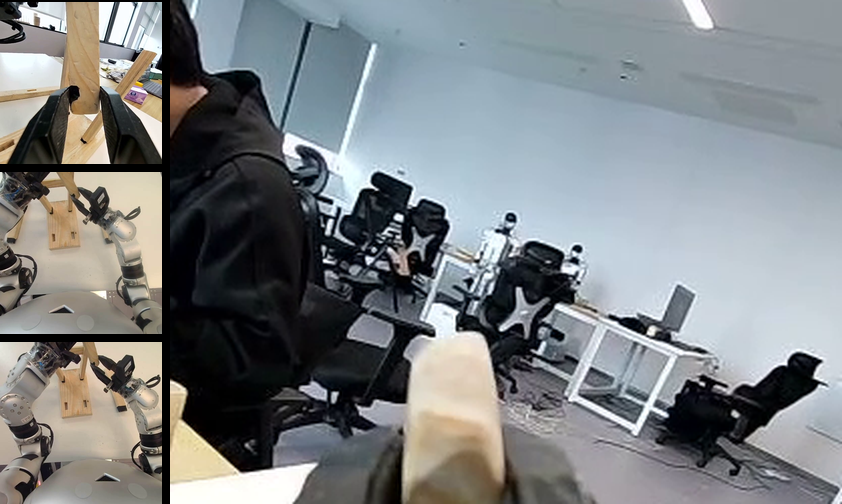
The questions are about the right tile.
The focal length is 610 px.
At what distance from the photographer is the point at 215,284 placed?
0.823m

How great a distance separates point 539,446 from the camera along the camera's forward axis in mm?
83

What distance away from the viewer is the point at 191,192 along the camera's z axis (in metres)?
0.873

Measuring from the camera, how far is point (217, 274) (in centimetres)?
82.6

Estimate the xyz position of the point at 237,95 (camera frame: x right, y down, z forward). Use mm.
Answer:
(-419, -241, 981)

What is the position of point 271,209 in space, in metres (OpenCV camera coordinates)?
(-0.334, -0.061, 0.868)

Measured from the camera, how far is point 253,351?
83.5 centimetres

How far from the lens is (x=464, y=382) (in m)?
0.085

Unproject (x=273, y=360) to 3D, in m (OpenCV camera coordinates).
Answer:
(-0.342, 0.155, 0.855)

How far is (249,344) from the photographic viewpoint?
2.734 ft

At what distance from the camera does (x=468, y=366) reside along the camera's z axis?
0.090 metres

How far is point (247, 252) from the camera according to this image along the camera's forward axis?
838 mm
